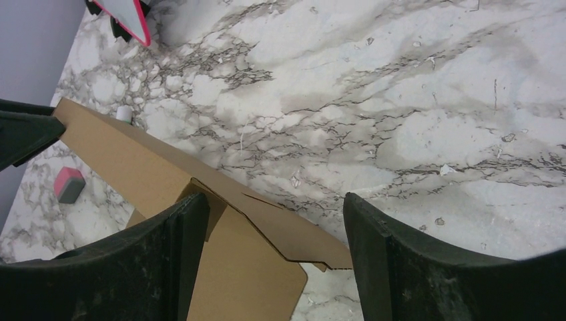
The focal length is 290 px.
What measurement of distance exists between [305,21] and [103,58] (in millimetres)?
411

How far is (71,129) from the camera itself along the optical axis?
221mm

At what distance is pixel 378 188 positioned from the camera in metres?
0.229

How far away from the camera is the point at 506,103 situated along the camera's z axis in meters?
0.199

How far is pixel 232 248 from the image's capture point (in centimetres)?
28.3

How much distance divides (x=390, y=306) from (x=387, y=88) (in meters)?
0.198

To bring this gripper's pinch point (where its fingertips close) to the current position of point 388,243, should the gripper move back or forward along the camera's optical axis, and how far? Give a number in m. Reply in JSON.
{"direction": "back", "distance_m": 0.063}

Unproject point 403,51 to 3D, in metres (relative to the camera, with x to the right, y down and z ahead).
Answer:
(0.101, -0.093, 0.244)

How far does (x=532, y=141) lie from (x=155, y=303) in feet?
0.760

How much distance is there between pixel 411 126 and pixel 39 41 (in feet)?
2.471

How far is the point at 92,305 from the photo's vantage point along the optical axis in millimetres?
63

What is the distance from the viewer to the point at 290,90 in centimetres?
29.4

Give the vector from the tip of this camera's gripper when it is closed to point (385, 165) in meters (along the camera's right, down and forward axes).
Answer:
(0.085, -0.016, 0.081)

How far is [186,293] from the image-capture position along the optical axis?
12.0cm

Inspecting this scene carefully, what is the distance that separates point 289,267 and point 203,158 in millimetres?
160

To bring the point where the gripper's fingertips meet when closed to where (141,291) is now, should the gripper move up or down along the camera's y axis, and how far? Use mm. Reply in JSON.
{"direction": "down", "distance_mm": 19}

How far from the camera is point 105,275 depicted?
2.63 inches

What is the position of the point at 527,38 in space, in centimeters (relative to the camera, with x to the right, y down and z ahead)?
(17.1, -8.7, 20.2)

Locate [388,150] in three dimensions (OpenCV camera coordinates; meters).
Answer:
(0.083, -0.009, 0.232)

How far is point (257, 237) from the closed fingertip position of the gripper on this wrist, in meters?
0.132

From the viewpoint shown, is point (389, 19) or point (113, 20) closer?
point (389, 19)

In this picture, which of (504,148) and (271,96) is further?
(271,96)

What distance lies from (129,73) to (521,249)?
524 mm

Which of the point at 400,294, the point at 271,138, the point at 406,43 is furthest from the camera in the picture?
the point at 271,138

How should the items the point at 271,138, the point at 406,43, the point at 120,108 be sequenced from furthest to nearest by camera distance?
the point at 120,108 > the point at 271,138 > the point at 406,43

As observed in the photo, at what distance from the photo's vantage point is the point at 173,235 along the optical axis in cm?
10.6

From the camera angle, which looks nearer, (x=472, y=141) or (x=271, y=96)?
(x=472, y=141)
